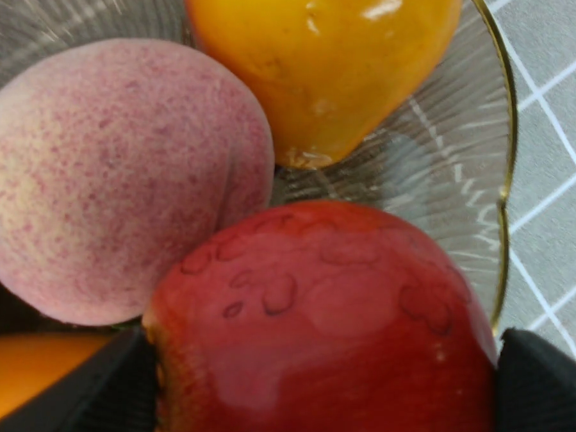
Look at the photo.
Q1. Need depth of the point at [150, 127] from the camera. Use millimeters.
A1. Close to 137 mm.

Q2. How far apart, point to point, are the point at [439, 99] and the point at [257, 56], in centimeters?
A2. roughly 9.1 cm

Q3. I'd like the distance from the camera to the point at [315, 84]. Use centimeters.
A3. Its depth is about 15.8 cm.

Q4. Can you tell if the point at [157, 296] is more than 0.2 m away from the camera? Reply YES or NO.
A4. NO.

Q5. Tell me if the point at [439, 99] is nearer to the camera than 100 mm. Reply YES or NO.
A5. NO.

